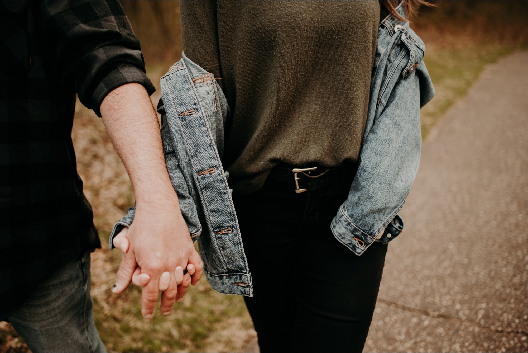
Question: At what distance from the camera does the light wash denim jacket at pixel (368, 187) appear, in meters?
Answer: 0.61 meters

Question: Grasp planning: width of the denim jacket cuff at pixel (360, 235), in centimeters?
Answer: 11 centimeters

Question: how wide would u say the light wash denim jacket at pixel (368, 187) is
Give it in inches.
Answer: 21 inches

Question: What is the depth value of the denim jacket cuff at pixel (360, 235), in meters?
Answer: 0.62 meters

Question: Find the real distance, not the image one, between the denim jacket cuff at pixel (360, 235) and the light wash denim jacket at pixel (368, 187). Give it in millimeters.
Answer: 80 millimeters

